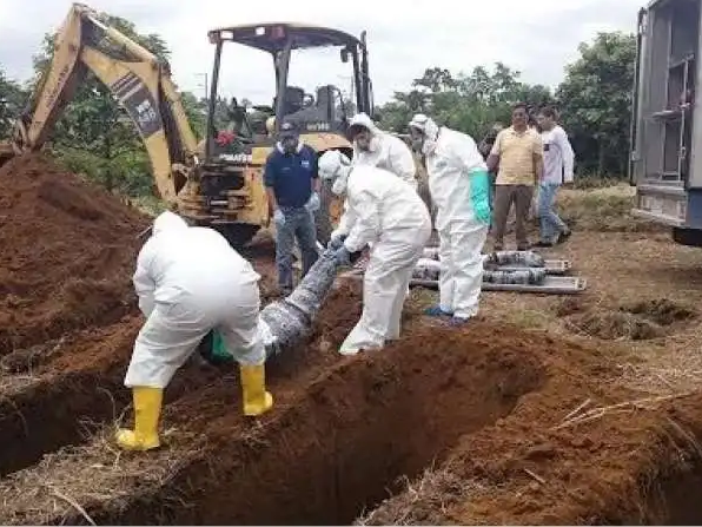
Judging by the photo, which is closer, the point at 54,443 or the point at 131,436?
the point at 131,436

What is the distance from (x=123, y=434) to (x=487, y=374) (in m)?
2.24

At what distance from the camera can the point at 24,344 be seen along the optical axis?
677 cm

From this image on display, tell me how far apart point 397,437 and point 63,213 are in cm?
567

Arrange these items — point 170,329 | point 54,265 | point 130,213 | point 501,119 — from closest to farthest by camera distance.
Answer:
point 170,329 < point 54,265 < point 130,213 < point 501,119

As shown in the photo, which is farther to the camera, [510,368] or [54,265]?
[54,265]

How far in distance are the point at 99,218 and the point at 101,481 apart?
631 centimetres

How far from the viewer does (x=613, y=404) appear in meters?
4.78

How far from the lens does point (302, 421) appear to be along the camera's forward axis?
534cm

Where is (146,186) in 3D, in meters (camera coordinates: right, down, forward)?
(-4.13, -1.55, 18.01)

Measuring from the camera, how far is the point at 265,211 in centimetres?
1020

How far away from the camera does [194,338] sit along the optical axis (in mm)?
4788

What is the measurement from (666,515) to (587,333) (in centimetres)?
287

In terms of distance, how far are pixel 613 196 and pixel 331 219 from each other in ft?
19.6

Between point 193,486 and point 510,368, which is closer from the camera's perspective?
point 193,486

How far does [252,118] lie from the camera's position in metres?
11.2

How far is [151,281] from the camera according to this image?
16.2 ft

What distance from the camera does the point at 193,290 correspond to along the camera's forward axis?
4605 millimetres

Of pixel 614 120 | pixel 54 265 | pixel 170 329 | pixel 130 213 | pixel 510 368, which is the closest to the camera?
pixel 170 329

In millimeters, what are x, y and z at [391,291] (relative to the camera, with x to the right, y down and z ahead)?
(289, 201, 6385)

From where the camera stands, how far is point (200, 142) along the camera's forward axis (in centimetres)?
1107

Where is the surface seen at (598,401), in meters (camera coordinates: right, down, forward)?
(1.33, 0.74, 4.85)

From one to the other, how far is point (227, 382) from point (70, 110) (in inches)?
441
